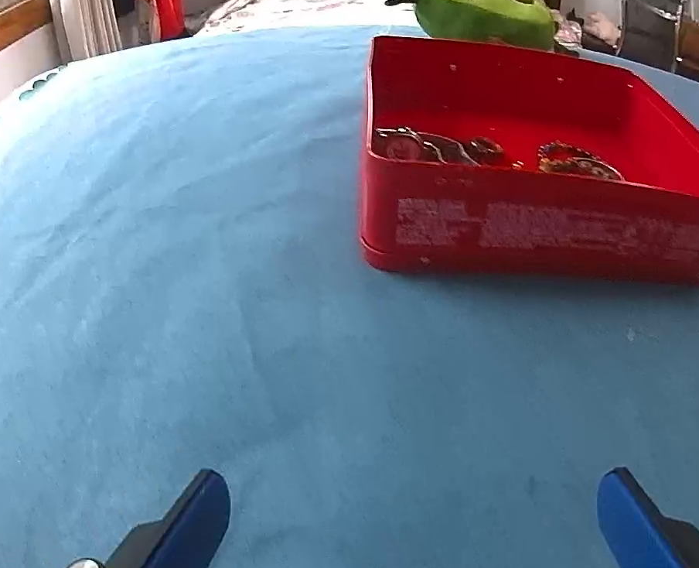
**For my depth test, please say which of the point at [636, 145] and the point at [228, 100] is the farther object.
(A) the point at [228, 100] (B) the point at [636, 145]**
A

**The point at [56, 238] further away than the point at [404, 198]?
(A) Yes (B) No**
A

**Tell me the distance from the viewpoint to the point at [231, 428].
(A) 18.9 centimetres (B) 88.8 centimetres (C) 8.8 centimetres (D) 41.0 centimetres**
A

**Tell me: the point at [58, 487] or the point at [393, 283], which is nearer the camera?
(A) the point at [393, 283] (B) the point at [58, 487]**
B

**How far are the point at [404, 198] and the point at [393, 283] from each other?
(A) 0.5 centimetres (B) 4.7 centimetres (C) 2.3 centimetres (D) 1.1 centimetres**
B

